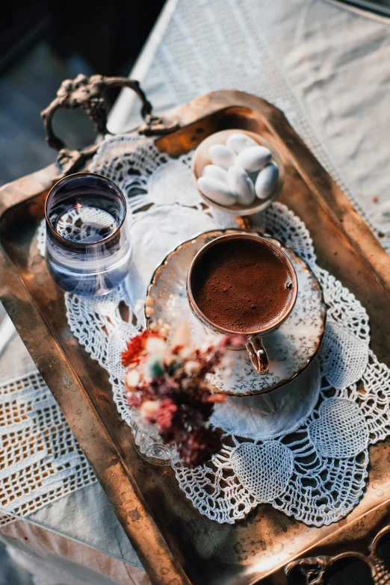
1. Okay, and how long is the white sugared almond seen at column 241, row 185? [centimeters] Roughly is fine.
I'd put the white sugared almond seen at column 241, row 185 at 3cm.
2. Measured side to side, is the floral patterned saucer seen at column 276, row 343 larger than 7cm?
Yes.
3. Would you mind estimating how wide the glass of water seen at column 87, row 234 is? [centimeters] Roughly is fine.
Something like 5cm.
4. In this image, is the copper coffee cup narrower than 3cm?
No.
